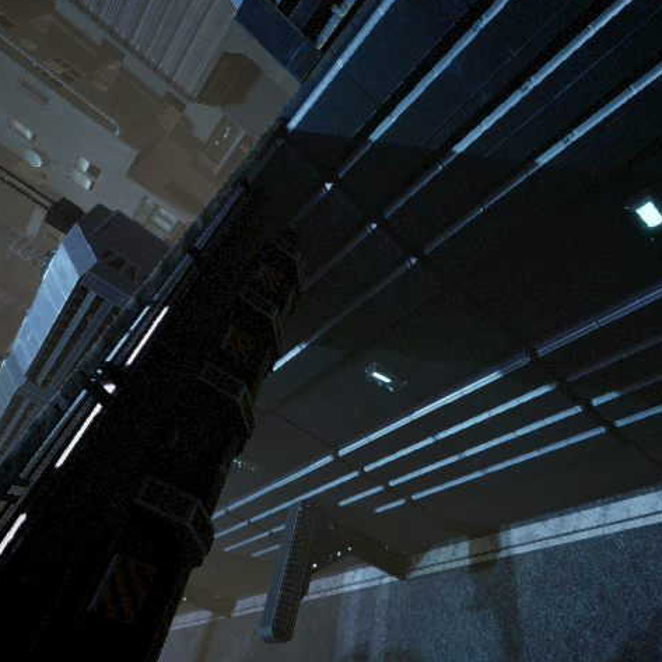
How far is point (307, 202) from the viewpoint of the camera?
718cm

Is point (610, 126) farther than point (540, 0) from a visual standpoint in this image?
Yes

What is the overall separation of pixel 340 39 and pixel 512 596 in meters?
13.8

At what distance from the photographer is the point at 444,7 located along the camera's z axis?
16.2 feet

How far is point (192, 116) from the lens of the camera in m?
20.9

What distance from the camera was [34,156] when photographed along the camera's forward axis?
22.1 meters

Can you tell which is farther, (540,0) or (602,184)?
(602,184)

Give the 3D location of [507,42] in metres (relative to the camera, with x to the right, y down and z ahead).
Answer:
(2.09, -3.40, 5.06)

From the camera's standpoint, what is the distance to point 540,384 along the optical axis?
8.86 meters

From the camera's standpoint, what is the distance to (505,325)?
27.1ft

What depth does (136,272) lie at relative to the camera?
10452 mm

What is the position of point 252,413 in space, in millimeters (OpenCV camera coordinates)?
(-913, 976, 5430)

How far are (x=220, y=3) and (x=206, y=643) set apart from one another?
28299 millimetres

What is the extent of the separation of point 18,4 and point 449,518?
2615cm

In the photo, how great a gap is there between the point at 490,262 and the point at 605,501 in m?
8.46

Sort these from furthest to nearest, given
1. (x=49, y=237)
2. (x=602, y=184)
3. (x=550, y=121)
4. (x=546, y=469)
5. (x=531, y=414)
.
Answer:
(x=49, y=237) > (x=546, y=469) > (x=531, y=414) > (x=602, y=184) > (x=550, y=121)

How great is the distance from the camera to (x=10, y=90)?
2011 cm

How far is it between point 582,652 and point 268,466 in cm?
902

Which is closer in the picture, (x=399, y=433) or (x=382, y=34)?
(x=382, y=34)

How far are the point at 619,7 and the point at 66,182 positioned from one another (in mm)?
24852

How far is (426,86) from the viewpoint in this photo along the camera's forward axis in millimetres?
5553

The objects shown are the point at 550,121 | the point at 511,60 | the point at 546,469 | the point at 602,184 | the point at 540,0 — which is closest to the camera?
the point at 540,0

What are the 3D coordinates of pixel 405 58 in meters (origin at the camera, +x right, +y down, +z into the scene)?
(0.93, -3.37, 5.38)
